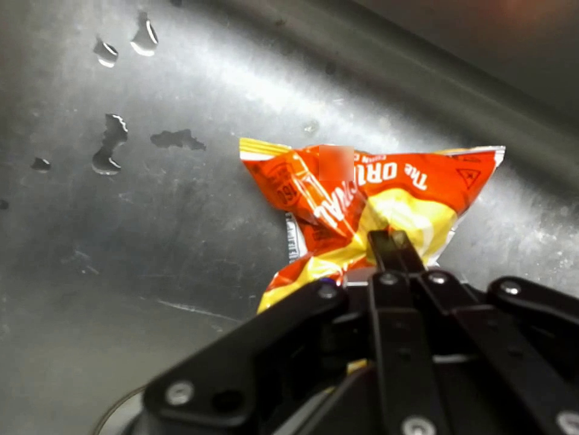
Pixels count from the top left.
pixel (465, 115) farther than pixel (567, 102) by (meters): 0.035
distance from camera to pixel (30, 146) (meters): 0.241
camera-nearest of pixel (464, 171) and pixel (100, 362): pixel (464, 171)
